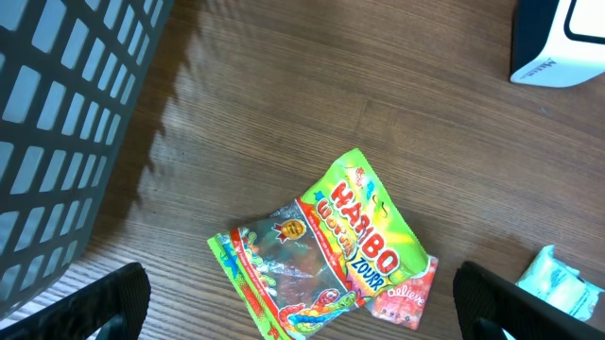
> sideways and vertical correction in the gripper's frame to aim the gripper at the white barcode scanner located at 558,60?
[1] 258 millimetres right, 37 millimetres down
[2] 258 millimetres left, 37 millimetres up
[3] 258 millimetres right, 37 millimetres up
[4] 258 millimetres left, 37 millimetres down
3
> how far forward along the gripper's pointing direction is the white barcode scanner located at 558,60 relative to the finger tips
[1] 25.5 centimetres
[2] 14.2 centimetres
1
